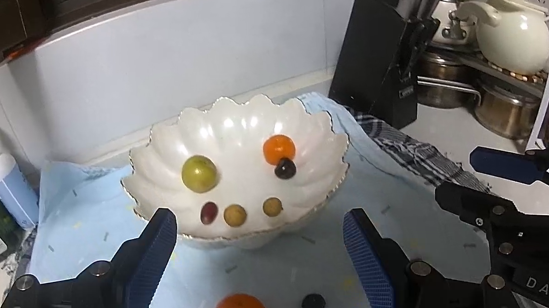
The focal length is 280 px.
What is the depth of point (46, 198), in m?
0.347
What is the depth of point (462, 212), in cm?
12.3
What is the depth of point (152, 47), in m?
0.386
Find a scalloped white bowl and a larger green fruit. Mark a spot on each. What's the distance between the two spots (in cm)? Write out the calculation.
Scalloped white bowl: pixel (230, 132), depth ≈ 45.3 cm
Larger green fruit: pixel (197, 171), depth ≈ 35.0 cm
Gap across the image ≈ 6.1 cm
Depth gap = 45.3 − 35.0 = 10.3 cm
Total distance = √(gap across the image² + depth gap²) = √(6.1² + 10.3²) = 12.0 cm
